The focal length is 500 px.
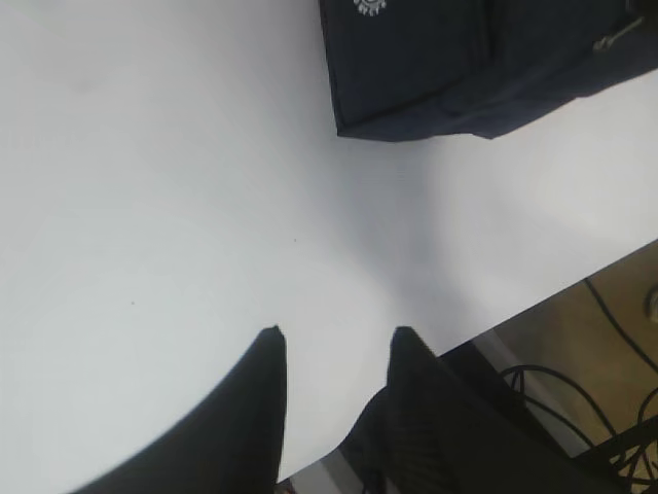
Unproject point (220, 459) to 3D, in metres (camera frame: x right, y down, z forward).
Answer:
(-0.014, 0.031, 0.068)

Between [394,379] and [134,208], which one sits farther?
[134,208]

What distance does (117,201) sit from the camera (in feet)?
0.810

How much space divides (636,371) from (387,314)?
1245 millimetres

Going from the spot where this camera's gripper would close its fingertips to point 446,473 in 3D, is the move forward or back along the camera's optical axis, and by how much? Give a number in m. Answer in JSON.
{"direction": "back", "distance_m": 0.051}

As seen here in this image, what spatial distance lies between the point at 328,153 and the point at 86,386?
0.171 metres

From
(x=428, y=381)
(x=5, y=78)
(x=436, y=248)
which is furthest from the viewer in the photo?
(x=436, y=248)

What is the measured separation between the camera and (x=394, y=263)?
1.016ft

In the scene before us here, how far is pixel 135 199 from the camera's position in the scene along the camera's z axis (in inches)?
9.82

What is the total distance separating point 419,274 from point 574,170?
5.48 inches

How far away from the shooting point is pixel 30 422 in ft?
0.801

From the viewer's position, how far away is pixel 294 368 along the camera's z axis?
29.4 cm

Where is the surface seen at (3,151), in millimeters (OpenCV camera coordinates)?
(-147, -35, 231)

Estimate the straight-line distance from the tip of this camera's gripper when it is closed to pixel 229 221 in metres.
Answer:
0.160

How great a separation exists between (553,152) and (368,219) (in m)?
0.148

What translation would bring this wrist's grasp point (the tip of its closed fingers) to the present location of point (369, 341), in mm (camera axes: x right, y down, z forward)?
(22, 32, 187)

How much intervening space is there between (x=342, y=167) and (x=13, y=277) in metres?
0.172

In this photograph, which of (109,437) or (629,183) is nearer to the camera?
(109,437)

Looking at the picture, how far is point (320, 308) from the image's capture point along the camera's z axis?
0.967 feet

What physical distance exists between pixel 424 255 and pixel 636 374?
1.239 metres

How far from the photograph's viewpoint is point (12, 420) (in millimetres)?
242

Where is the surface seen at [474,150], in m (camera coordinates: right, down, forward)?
(0.097, -0.053, 0.339)

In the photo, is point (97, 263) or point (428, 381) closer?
point (428, 381)

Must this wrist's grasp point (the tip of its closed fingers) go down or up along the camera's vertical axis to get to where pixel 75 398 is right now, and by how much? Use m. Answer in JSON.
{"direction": "down", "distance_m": 0.047}

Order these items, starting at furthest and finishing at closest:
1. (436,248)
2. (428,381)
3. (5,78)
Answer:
(436,248)
(5,78)
(428,381)

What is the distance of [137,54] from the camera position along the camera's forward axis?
0.244 metres

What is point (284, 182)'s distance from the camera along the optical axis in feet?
0.897
